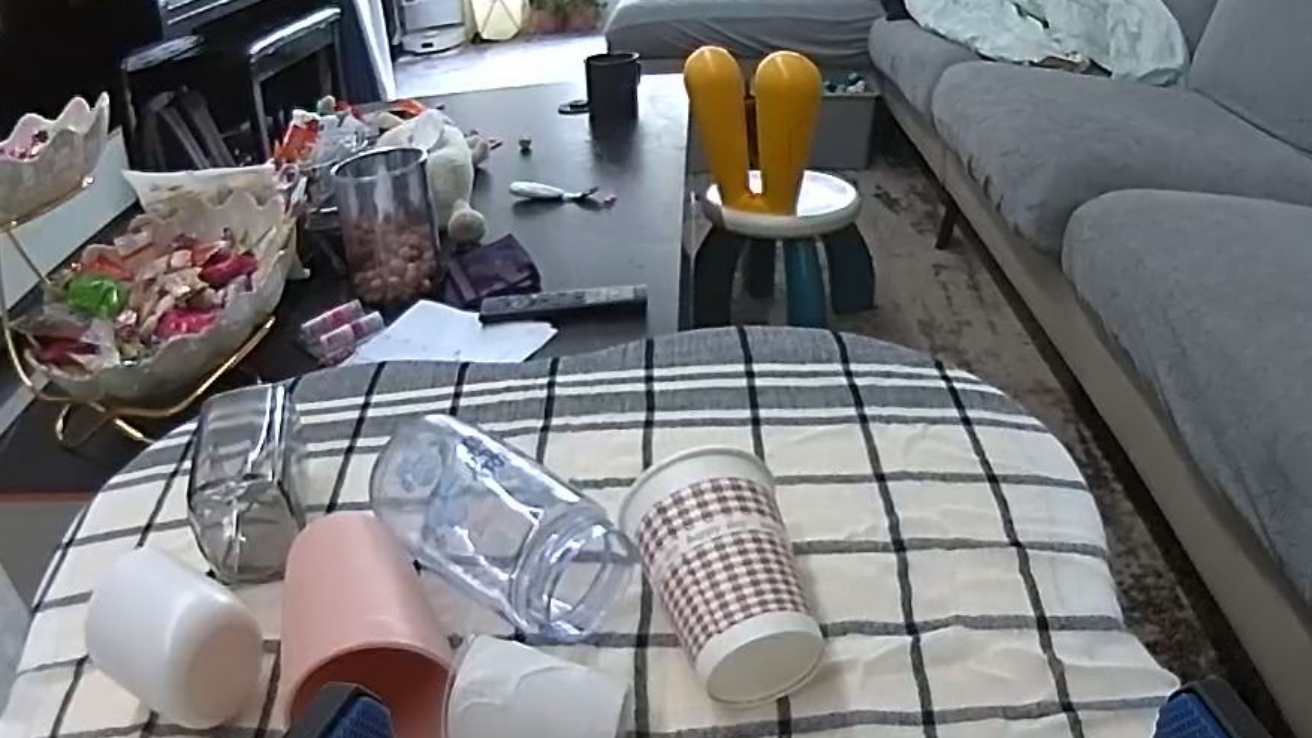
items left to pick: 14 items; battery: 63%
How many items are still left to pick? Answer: There are 14 items left to pick.
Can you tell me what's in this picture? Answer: A gripper is over a checked cloth with several cups and clear containers lying on it, in a living room with a grey sofa and a dark table covered in sweets and other odds and ends.
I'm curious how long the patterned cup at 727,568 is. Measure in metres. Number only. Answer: 0.110
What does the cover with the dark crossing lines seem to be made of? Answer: It seems to be made of woven fabric.
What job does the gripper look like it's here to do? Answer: Picking up or sorting cups
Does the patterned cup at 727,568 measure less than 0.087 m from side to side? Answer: yep
